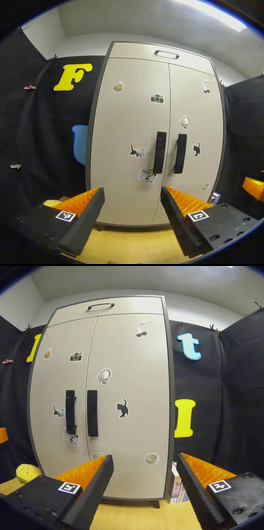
distance camera to the point at (102, 367) (millimetres) = 403
the tall beige shoe cabinet at (123, 382) distance from viewpoint (millimetres) = 388
the point at (208, 445) camera distance (millimetres) = 768
deeper object, the point at (77, 430) vs the point at (203, 449) = point at (203, 449)
point-to-point distance the tall beige shoe cabinet at (123, 382)–the point at (104, 361) (millimetres) = 104
3D dist the point at (208, 445) to the point at (102, 367) (millimetres) = 903
